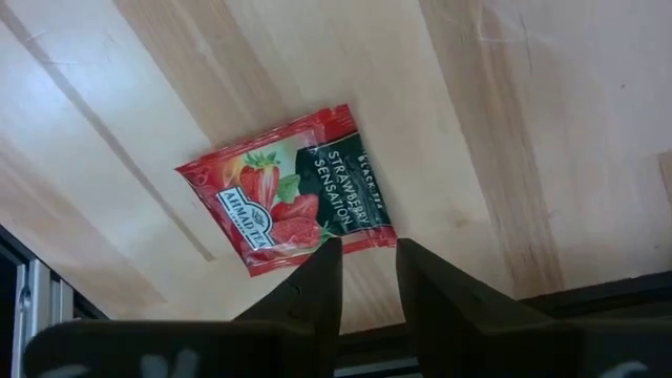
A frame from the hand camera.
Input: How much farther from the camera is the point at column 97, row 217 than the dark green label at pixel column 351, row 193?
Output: 1.2 inches
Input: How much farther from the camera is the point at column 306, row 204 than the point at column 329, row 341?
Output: 2.8 inches
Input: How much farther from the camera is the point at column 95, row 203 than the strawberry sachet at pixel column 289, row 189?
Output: 0.9 inches
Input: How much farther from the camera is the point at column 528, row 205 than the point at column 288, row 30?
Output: 0.8 inches
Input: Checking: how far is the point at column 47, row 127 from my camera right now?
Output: 5.6 inches
